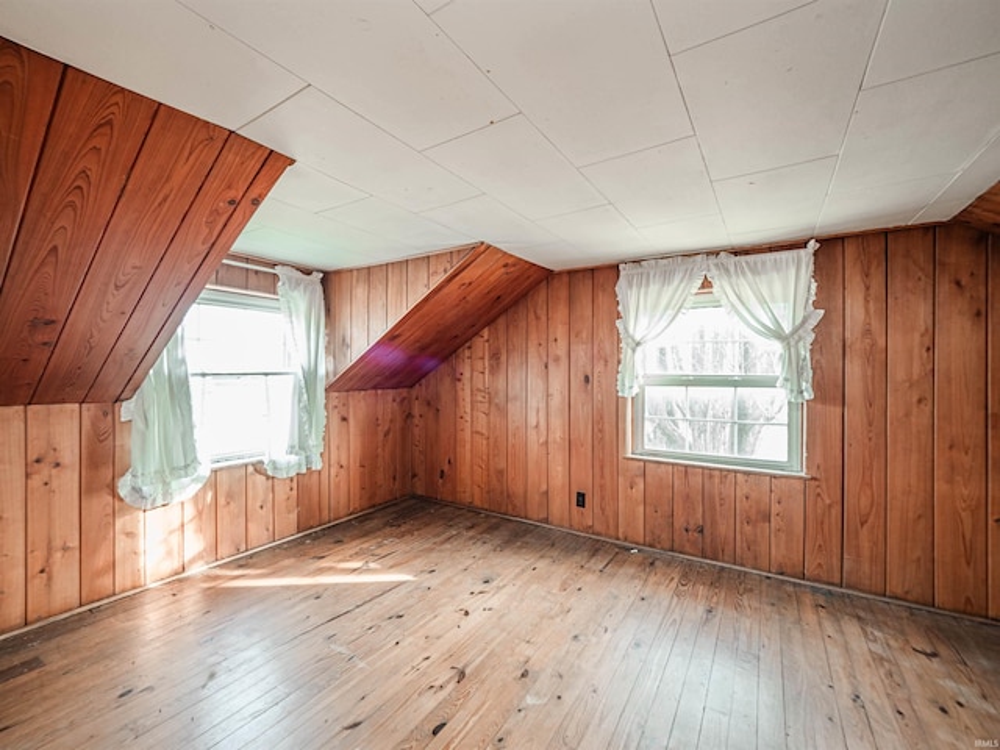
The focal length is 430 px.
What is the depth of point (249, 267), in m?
2.91
